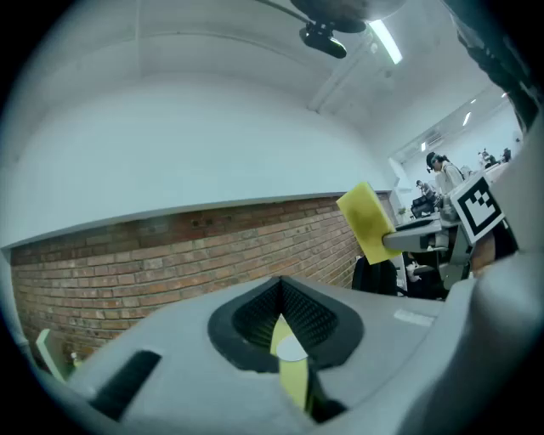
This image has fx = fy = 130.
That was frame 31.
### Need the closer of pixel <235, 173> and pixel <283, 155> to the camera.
pixel <235, 173>

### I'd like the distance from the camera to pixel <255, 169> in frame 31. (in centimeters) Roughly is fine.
74 cm

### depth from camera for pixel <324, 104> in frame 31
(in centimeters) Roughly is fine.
138 cm

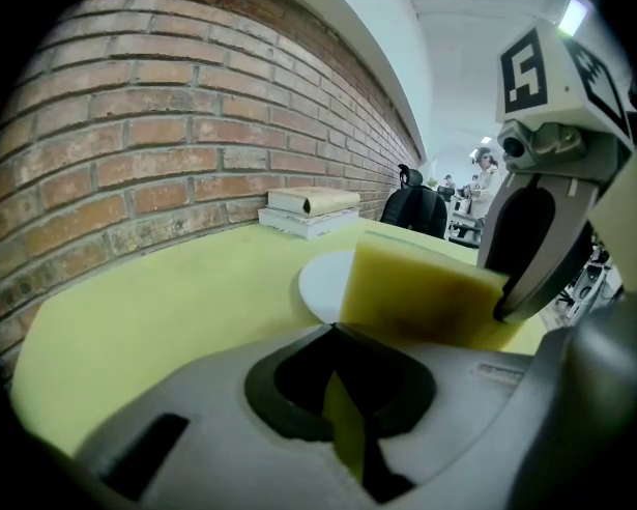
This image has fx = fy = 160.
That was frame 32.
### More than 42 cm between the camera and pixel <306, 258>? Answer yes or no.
no

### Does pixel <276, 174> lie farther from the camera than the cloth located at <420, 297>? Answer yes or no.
yes

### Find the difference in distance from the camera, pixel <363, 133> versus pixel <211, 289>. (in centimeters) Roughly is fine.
45 cm

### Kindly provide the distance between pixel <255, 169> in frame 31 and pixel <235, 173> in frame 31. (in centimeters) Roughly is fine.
13 cm

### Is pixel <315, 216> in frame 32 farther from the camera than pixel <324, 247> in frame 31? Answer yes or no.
no

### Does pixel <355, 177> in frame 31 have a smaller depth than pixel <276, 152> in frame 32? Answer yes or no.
no

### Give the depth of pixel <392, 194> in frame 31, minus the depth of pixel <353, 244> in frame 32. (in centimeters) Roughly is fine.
176 cm

